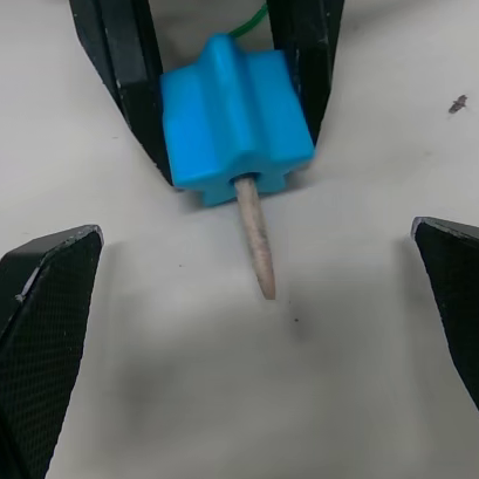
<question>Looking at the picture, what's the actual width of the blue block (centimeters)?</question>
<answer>3.1</answer>
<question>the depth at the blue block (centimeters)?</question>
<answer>9.5</answer>
